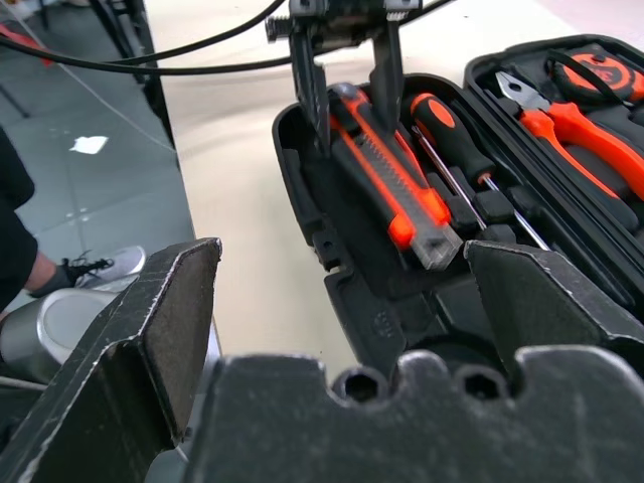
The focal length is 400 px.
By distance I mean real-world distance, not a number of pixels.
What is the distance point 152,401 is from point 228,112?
0.940 ft

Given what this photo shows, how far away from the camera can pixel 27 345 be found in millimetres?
334

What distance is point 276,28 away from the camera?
233 millimetres

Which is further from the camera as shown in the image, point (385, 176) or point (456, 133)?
point (456, 133)

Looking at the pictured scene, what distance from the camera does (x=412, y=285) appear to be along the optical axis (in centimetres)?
20.9

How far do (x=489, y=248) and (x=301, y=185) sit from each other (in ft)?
0.51

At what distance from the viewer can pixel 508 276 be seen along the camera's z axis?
8.3cm

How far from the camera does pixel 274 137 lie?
0.26 metres

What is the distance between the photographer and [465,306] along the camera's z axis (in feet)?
0.63

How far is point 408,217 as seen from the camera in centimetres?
21.0

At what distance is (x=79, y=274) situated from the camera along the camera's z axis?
1016 mm

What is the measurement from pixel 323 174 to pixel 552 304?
0.20 metres

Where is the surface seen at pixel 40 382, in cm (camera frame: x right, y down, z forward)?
(-23.3, 12.2, 33.2)

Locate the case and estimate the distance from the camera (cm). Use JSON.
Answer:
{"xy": [332, 262], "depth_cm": 20.5}

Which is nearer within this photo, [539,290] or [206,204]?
[539,290]

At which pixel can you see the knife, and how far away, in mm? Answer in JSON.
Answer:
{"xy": [397, 192], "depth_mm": 217}

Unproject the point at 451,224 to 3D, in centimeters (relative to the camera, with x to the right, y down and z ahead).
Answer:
(7.3, -0.8, 22.0)

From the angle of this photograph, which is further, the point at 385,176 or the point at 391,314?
the point at 385,176

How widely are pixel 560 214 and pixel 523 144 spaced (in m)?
0.05
